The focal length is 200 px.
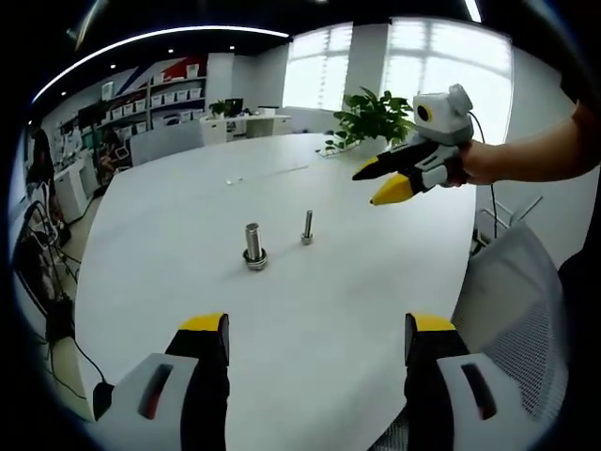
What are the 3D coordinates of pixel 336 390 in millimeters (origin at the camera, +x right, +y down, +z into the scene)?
(26, 157, 148)

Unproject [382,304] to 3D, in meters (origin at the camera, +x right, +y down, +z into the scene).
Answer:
(0.097, 0.100, 0.242)

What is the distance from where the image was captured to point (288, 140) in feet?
3.479

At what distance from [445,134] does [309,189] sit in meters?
0.379

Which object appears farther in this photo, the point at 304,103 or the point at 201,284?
the point at 304,103

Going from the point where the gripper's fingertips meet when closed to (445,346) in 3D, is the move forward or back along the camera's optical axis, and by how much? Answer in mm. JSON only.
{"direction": "back", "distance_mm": 51}

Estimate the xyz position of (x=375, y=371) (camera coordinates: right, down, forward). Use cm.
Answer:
(6.9, 15.1, 16.6)

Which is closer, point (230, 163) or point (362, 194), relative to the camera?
point (362, 194)

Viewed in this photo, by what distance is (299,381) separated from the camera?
0.154 metres

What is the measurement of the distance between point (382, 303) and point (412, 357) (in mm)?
184

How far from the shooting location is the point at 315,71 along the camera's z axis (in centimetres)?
281.9

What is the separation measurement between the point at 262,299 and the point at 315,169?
532 mm

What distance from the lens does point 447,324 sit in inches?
3.21

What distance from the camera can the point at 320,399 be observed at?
0.139m

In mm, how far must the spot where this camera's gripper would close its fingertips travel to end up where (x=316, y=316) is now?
116

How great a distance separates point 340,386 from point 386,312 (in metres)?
0.117

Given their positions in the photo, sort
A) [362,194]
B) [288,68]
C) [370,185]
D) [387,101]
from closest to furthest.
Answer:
1. [362,194]
2. [370,185]
3. [387,101]
4. [288,68]

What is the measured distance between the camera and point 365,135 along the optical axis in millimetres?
828

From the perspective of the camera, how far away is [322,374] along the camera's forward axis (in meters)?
0.163

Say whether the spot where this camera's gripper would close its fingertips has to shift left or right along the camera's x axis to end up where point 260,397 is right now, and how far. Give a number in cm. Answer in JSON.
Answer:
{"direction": "left", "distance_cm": 5.1}

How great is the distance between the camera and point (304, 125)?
11.098 feet

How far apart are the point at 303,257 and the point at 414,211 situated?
358 millimetres

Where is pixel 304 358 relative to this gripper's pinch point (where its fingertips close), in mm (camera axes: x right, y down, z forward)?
(-10, 75, 61)

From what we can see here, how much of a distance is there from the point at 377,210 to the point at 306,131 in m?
3.475

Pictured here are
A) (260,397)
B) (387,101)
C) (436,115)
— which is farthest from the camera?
(387,101)

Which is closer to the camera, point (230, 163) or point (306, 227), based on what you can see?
point (306, 227)

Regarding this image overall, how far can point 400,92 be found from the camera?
6.982 feet
